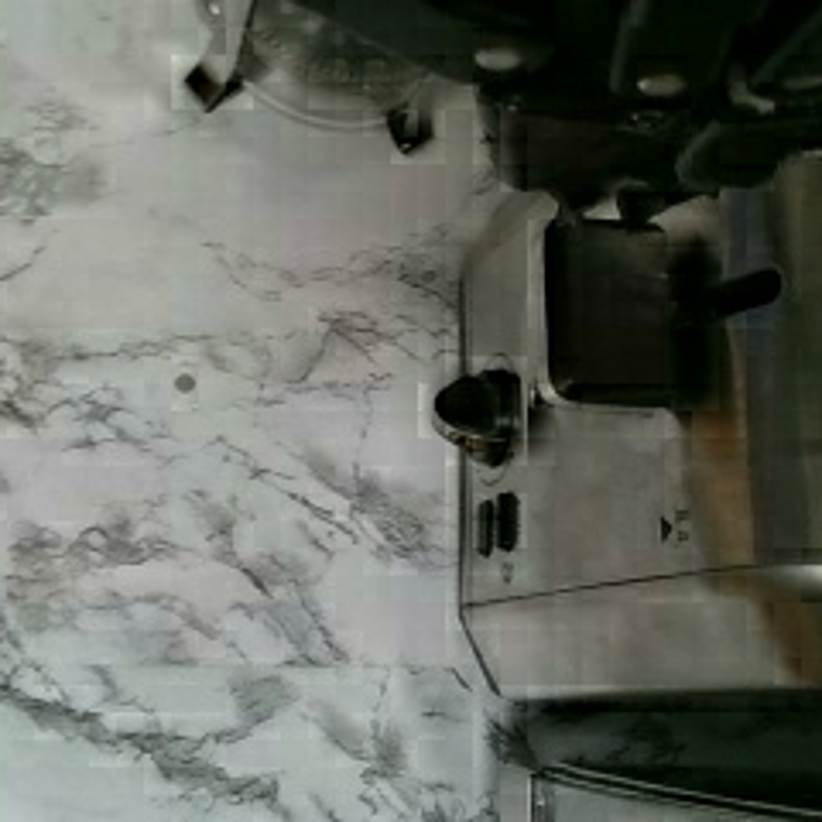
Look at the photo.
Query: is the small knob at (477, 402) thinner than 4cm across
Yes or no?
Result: yes
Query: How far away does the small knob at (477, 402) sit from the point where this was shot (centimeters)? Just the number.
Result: 29.9
